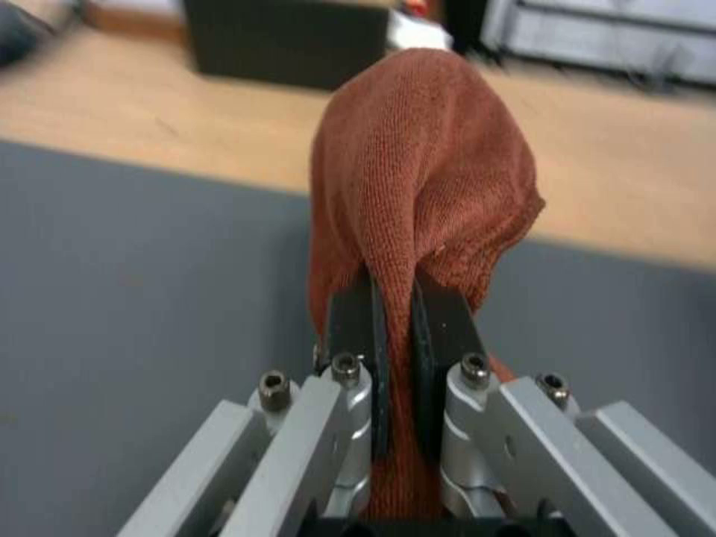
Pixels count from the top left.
<question>Point to the towel. Write "N/A" for anything that's not in the picture.</question>
<answer>(x=418, y=171)</answer>
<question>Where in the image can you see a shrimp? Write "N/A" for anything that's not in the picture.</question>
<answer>N/A</answer>
<question>Relative to the camera, is the spot at (x=91, y=201) farther off than the spot at (x=377, y=357)? True or false?</question>
<answer>true</answer>
